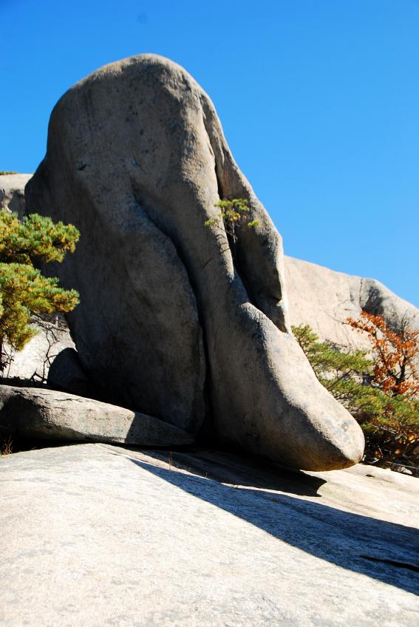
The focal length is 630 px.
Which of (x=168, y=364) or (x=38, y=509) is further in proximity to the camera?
(x=168, y=364)

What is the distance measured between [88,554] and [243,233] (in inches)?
258

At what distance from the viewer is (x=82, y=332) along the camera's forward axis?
1083 cm

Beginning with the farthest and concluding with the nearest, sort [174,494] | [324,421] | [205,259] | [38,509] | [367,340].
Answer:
[367,340] → [205,259] → [324,421] → [174,494] → [38,509]

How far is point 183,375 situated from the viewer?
9297 mm

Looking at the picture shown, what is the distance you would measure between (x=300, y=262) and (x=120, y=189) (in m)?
10.6

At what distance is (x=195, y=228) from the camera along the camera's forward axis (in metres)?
9.36

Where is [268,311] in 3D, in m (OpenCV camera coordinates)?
(0.83, -0.03, 8.74)

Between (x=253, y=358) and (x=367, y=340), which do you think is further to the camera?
(x=367, y=340)

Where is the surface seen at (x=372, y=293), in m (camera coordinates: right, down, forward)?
(5.14, -0.64, 19.67)

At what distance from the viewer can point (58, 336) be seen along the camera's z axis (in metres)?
13.9

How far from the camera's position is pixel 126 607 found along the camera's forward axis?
9.65 feet

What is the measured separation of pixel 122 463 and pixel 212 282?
364 cm

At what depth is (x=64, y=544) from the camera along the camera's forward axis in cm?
352

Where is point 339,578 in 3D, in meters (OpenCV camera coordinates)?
(0.79, 1.62, 3.82)

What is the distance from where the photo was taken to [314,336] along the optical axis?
1226 cm

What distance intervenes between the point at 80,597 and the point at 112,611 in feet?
0.65

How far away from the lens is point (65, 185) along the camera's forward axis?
10.8m

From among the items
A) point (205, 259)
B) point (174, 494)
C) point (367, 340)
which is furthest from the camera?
point (367, 340)

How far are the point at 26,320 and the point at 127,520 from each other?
13.5 feet

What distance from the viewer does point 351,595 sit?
3467 mm

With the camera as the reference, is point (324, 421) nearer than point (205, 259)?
Yes

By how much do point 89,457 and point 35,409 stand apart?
132 cm
